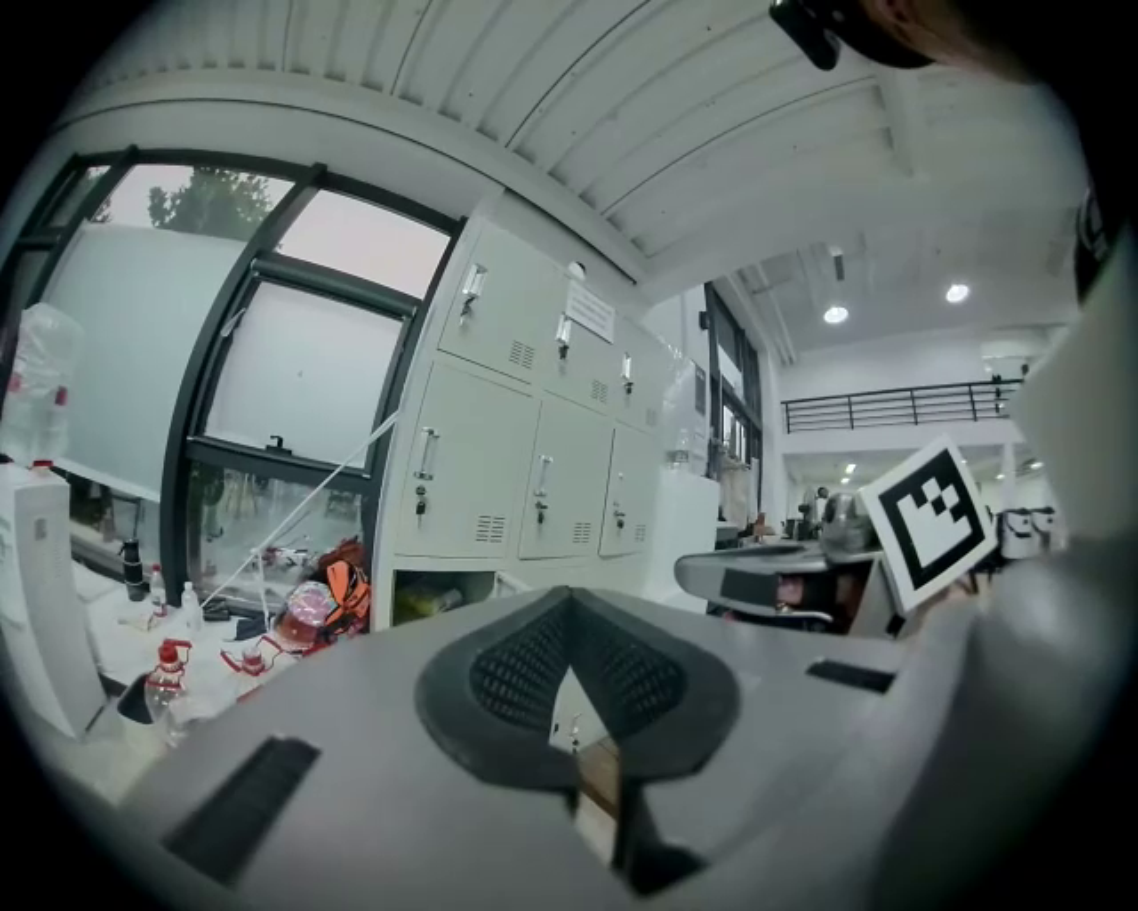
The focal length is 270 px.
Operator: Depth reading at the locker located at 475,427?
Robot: Around 603 millimeters
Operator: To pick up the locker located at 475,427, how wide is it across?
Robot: Around 256 millimeters
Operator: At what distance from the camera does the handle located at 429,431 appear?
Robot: Around 538 millimeters
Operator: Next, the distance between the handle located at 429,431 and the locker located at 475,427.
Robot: Around 106 millimeters
